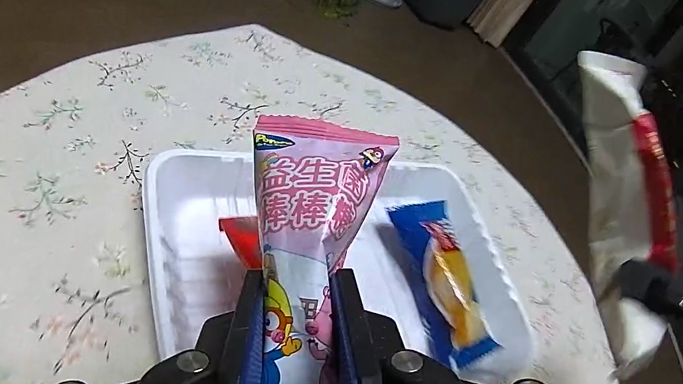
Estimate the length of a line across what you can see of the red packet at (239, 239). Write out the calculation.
Physical size: about 3.0 cm
Edge pixels: (237, 216), (243, 266)
Size in pixels = sqrt((243 - 237)^2 + (266 - 216)^2) = 50 px
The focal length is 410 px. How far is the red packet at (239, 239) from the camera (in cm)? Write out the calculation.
Distance from the camera = focal length * physical size / size in pixels = 410 * 3.0 / 50 = 24.6 cm
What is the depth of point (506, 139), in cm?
166.1
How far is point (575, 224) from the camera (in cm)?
155.7
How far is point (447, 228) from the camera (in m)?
0.332
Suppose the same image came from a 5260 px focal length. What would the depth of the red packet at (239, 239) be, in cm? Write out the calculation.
Distance from the camera = focal length * physical size / size in pixels = 5260 * 3.0 / 50 = 315.6 cm
